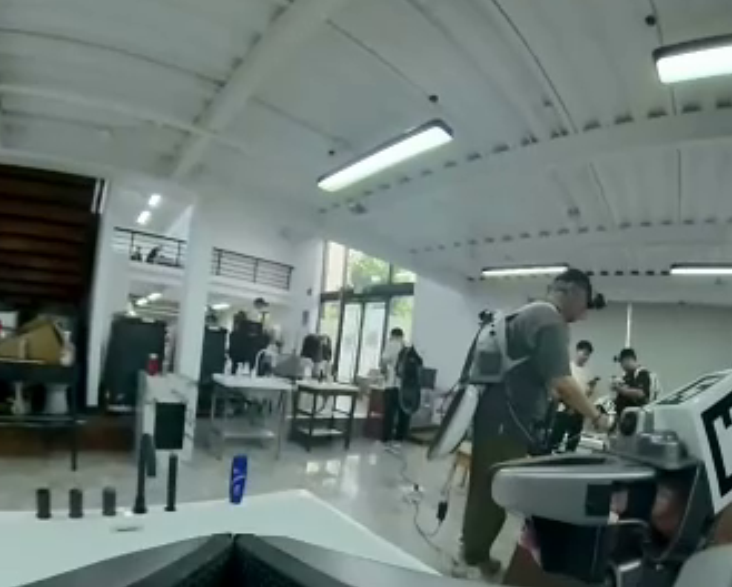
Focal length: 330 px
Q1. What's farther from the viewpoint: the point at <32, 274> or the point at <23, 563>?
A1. point at <32, 274>

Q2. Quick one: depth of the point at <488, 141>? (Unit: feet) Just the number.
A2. 9.9

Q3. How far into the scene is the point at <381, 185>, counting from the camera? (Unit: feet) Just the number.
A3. 13.0

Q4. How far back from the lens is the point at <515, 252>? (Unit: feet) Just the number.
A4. 18.5

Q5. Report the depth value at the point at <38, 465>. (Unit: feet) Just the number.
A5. 5.3

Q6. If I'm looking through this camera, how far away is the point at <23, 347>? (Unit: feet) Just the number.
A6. 6.1

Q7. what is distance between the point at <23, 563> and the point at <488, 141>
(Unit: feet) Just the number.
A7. 12.6

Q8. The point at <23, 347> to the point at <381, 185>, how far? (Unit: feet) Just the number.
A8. 13.2

